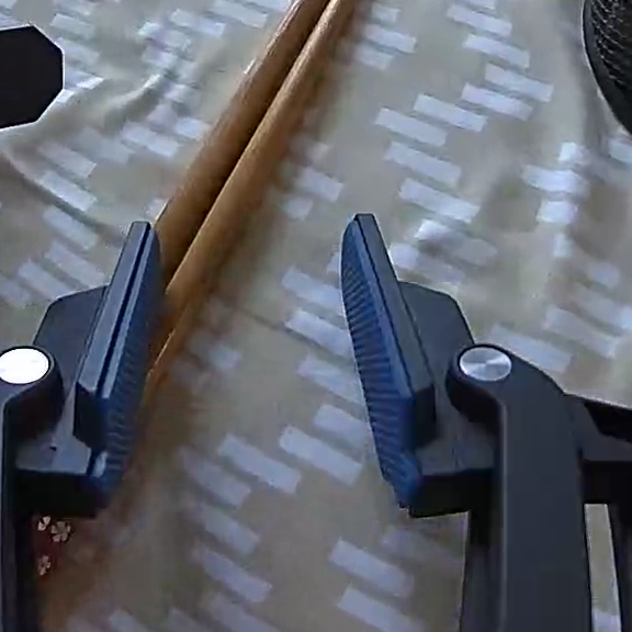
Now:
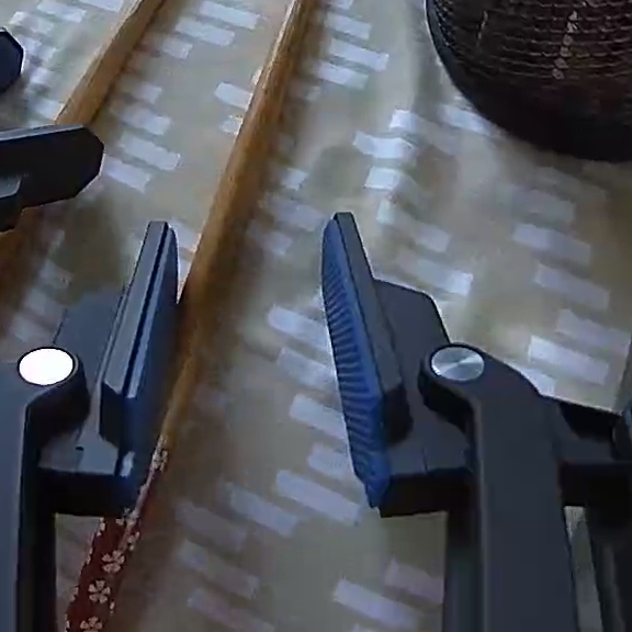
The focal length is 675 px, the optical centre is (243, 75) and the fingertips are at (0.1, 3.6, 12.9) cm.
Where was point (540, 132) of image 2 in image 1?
out of view
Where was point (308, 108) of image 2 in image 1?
[474, 137]
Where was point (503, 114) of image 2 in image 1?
out of view
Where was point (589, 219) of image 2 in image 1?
out of view
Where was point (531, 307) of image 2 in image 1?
out of view
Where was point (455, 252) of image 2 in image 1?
[627, 289]
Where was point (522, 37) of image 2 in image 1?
out of view
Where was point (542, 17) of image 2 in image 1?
out of view
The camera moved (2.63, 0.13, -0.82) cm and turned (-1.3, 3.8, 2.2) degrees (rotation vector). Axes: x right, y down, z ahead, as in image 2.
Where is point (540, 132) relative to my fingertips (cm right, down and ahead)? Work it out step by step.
Match in image 1: out of view, so can't triangulate
Estimated depth ≈ 13.0 cm
Right of the camera ≈ 6.2 cm
Down from the camera ≈ 1.2 cm
From the fingertips = (right, down, depth) - fingertips = (6.2, 1.2, 13.0) - (0.1, 3.6, 12.9) = (6.1, -2.4, 0.1) cm
If I closed now, would that point be between the fingertips? no
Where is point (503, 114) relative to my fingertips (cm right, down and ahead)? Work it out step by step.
Match in image 1: out of view, so can't triangulate
Estimated depth ≈ 13.5 cm
Right of the camera ≈ 5.5 cm
Down from the camera ≈ 0.8 cm
From the fingertips = (right, down, depth) - fingertips = (5.5, 0.8, 13.5) - (0.1, 3.6, 12.9) = (5.4, -2.8, 0.6) cm
If I closed now, would that point be between the fingertips? no
